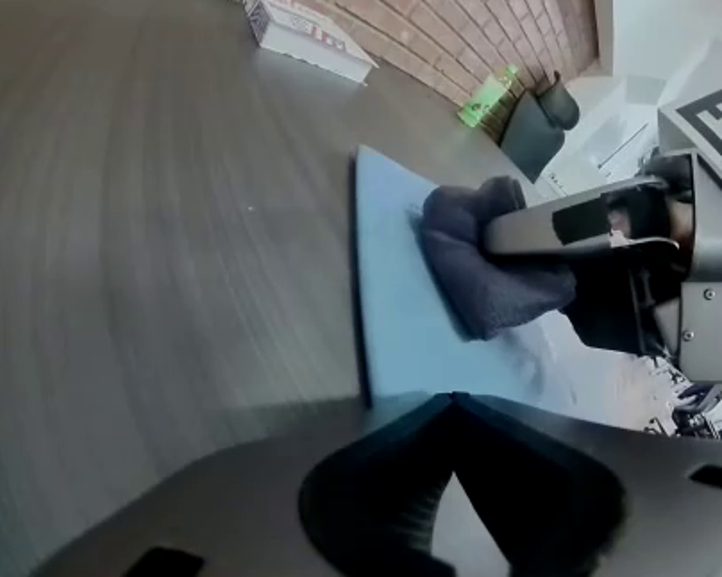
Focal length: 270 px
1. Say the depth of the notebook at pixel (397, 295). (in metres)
I'd say 0.138 metres.
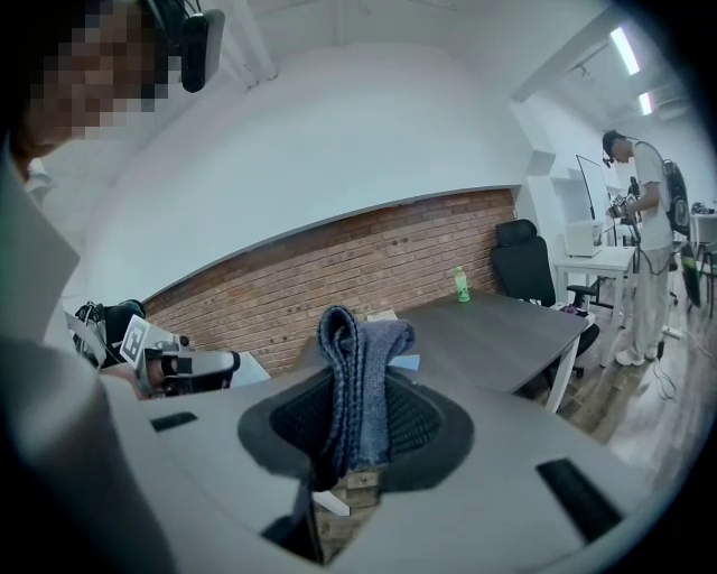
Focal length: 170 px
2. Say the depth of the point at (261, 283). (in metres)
I'd say 1.047 metres.
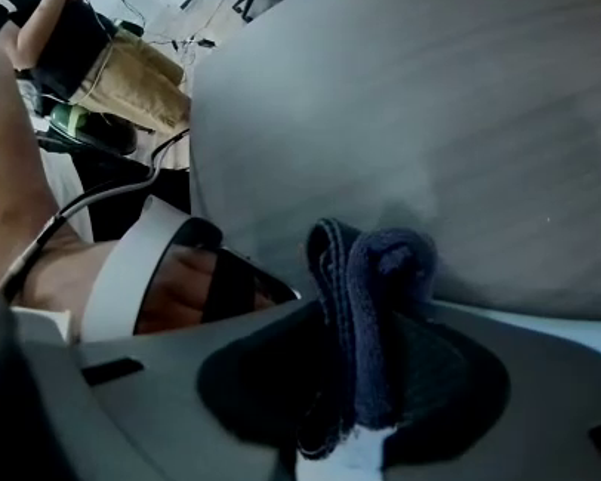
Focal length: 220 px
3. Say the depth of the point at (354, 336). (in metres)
I'd say 0.097 metres.
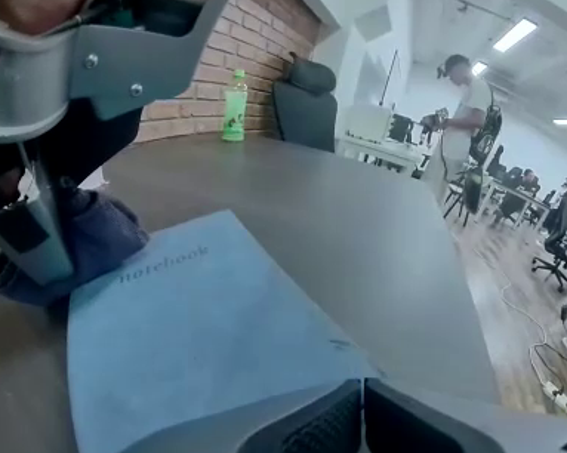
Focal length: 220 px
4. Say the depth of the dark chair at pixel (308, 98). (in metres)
I'd say 1.127 metres.
